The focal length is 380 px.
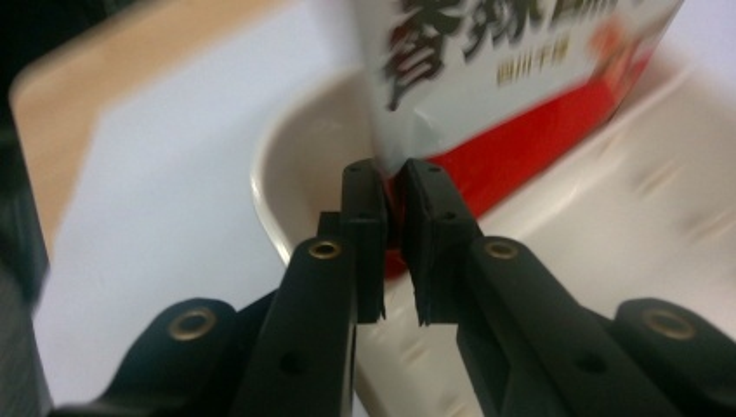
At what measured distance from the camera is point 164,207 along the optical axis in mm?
203

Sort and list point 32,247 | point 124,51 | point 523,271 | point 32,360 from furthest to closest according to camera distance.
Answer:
point 124,51
point 32,247
point 32,360
point 523,271

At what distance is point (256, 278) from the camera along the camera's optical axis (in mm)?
180

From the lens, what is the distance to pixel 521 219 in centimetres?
16.6

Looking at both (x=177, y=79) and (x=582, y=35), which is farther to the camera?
(x=177, y=79)

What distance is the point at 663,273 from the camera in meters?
0.152

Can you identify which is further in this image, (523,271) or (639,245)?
(639,245)

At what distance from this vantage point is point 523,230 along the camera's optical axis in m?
0.165

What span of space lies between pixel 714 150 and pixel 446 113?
6.21 inches

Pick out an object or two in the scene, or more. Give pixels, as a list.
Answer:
- white plastic container [269, 174]

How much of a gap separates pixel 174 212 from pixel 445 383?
0.158 metres

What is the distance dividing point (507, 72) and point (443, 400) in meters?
0.122

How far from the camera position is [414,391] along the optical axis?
0.151 metres

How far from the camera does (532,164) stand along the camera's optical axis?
116 mm

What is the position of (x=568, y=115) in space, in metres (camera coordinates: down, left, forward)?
(-0.028, -0.060, 0.112)

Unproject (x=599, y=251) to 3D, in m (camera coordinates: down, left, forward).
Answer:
(0.018, -0.098, 0.158)

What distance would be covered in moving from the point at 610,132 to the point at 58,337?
11.24 inches

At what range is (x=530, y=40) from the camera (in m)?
0.090
